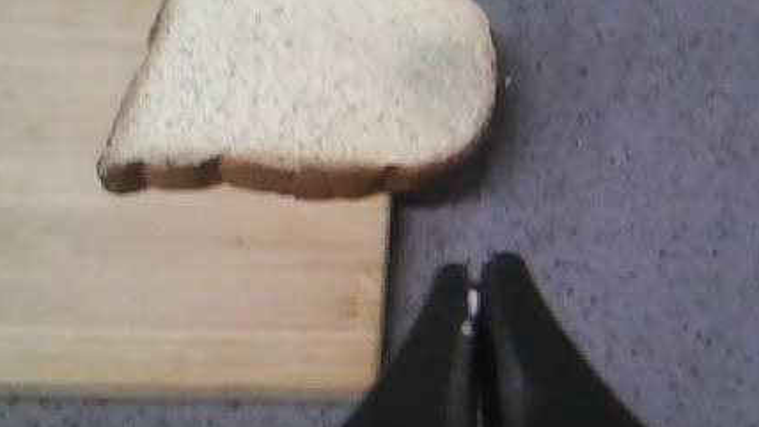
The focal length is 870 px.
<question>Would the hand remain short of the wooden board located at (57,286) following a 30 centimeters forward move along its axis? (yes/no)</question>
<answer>no</answer>
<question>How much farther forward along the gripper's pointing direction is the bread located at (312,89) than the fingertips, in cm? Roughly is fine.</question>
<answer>21</answer>
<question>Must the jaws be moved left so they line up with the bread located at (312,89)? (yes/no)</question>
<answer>yes</answer>
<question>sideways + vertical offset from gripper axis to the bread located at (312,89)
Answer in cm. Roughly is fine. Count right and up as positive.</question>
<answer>-7, -5</answer>
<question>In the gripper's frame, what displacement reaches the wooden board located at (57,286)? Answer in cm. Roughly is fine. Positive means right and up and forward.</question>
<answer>-14, -9, 15</answer>
